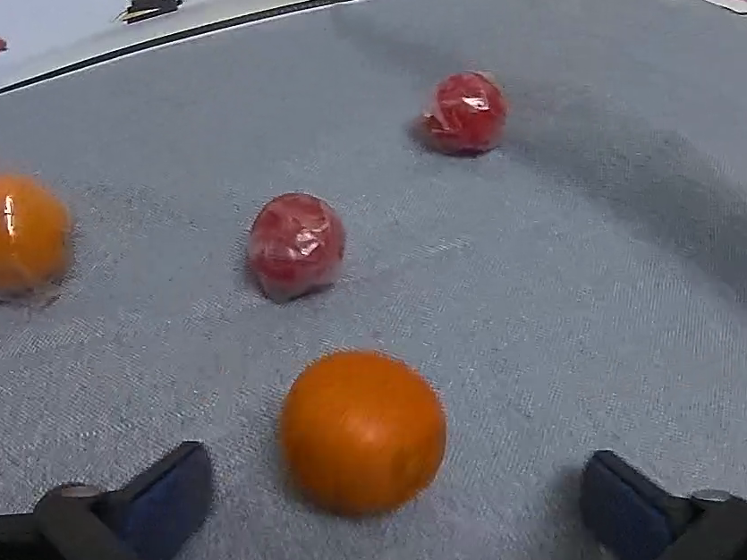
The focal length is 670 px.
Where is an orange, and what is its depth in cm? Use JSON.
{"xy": [361, 430], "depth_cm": 12.6}
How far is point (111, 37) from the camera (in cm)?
33.0
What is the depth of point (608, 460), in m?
0.127
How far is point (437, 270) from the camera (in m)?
0.203
